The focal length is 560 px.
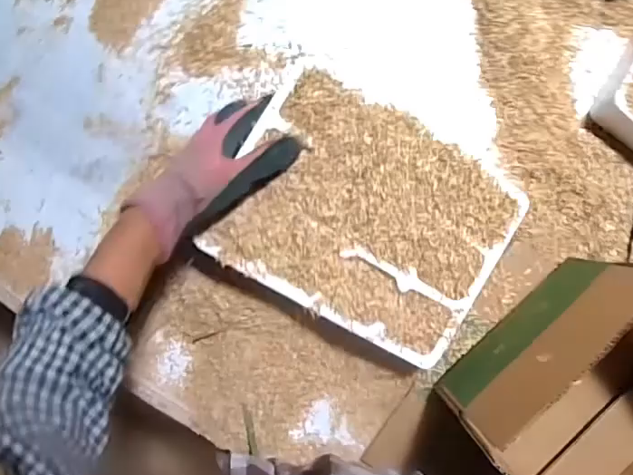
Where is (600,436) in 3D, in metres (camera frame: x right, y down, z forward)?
(0.294, 0.207, 0.499)

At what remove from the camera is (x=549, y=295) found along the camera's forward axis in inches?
18.41

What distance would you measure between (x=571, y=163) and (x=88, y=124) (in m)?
0.503

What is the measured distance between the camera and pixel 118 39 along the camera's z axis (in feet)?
1.819

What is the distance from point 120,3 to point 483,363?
532 millimetres

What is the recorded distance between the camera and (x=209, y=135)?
464 mm

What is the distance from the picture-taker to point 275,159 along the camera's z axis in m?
0.438

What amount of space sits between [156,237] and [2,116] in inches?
13.23

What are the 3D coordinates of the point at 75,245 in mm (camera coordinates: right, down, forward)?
(-259, 2, 555)

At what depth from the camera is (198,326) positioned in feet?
1.746

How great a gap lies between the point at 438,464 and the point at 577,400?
0.161m

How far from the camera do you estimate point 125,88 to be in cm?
55.3

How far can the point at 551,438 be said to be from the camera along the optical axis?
1.667 ft

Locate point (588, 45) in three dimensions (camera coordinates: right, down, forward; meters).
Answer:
(0.290, -0.222, 0.538)

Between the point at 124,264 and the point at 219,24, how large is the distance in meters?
0.293

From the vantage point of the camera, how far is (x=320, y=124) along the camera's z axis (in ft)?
1.485

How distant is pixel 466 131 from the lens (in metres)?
0.544
